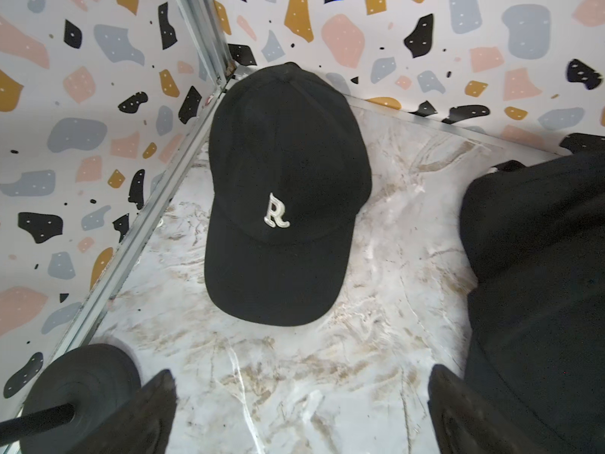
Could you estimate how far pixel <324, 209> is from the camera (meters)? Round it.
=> 0.26 m.
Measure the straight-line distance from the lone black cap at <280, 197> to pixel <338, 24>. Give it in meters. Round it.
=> 0.23 m.
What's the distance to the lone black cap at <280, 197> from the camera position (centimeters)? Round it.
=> 24 cm.
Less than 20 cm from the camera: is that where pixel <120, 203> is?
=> No.
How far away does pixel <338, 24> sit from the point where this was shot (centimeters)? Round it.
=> 32 cm.
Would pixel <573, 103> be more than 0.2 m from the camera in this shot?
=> Yes.
